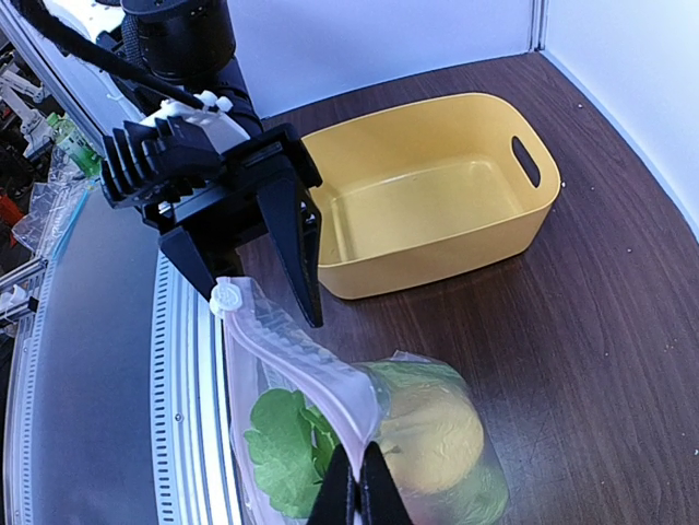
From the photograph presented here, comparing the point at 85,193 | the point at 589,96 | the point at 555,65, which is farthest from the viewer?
the point at 85,193

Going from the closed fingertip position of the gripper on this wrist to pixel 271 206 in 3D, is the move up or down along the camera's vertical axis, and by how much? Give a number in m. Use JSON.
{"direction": "up", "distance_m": 0.081}

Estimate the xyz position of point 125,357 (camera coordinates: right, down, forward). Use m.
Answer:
(-0.358, 0.151, 0.488)

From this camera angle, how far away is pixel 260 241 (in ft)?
1.776

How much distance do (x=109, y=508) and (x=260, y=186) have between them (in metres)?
0.532

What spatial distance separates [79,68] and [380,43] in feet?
2.057

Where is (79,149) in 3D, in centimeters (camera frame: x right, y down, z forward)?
(-65.6, -26.4, 68.6)

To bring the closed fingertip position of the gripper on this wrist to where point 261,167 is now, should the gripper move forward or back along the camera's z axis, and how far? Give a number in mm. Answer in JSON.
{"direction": "forward", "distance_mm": 89}

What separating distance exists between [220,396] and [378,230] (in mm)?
305

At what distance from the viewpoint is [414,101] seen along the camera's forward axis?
2.086 feet

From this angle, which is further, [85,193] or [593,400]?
[85,193]

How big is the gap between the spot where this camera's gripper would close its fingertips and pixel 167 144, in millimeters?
122

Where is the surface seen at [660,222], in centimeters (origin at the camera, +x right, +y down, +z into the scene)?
(45.0, -5.5, 41.5)

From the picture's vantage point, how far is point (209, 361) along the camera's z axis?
0.458m

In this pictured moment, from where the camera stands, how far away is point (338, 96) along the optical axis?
2.262ft

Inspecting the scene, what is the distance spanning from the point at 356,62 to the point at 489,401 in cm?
65.1

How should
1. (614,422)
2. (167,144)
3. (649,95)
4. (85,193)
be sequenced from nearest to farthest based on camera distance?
(167,144), (614,422), (649,95), (85,193)

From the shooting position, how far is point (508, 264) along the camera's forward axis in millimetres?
441

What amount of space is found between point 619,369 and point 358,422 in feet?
1.360

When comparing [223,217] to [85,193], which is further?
[85,193]

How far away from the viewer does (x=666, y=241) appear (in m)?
0.399

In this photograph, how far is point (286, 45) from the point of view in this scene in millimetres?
619

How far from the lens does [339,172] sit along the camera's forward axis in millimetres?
520

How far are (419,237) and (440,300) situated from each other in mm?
92

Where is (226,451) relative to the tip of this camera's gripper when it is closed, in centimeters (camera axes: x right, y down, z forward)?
(-15.8, 17.7, 30.0)

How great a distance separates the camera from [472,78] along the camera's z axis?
25.33 inches

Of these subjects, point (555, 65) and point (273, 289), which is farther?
point (555, 65)
